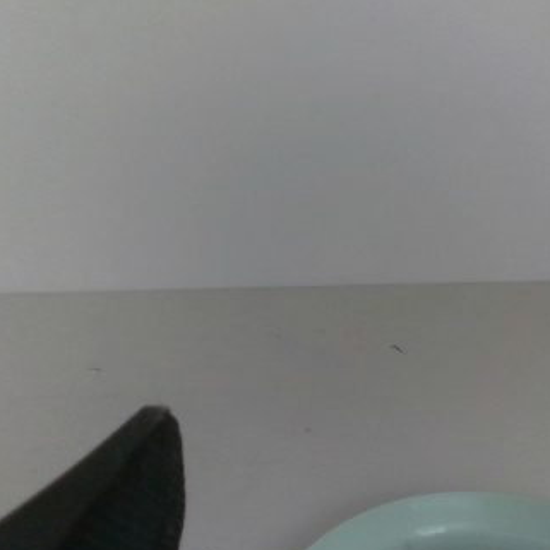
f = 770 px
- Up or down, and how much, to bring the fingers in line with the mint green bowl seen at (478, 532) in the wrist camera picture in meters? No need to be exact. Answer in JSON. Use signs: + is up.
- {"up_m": -0.18}
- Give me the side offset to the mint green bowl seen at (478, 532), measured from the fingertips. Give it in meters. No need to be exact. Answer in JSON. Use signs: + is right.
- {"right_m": 0.06}
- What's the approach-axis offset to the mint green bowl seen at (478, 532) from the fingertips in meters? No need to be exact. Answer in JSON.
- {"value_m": 0.20}
